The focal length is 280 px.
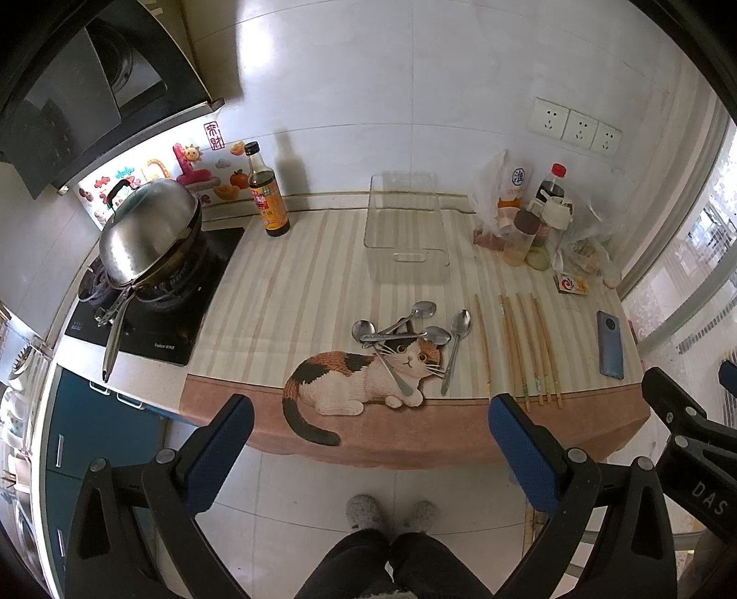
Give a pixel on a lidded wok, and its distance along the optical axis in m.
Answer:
(148, 231), 0.415 m

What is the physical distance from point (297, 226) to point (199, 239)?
24.2 centimetres

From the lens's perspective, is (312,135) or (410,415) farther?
(312,135)

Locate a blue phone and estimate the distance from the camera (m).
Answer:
(611, 343), 0.433 m

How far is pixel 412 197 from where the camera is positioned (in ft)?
2.123

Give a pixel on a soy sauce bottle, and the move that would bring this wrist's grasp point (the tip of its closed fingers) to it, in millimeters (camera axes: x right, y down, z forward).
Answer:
[267,196], offset (-221, -285, 419)

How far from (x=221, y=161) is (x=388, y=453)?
0.743 m

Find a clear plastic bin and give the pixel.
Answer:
[406,233]

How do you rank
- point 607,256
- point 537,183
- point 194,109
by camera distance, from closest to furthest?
point 194,109
point 607,256
point 537,183

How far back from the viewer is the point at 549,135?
1.447ft

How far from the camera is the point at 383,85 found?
41.8 centimetres

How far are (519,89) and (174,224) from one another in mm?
747

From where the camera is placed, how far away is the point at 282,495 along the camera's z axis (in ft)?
3.118

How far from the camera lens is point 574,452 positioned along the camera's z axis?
0.220 feet

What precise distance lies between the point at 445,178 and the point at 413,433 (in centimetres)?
54.7

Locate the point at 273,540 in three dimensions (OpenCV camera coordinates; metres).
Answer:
(-0.400, 0.941, 0.837)

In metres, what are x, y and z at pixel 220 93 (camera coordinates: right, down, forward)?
(-0.324, -0.473, 0.412)

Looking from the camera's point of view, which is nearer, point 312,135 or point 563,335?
point 563,335

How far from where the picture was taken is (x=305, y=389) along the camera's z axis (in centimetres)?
44.3

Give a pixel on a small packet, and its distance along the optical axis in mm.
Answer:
(571,284), 518 mm

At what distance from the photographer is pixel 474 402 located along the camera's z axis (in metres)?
0.415

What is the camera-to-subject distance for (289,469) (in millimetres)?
1014
